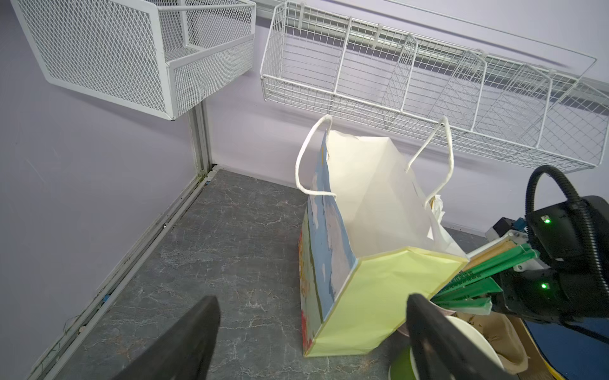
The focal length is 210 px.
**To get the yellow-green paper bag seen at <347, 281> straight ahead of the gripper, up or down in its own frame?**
down

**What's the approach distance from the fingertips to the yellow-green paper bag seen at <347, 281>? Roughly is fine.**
about 3 in

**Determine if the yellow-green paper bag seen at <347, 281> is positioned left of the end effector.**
no

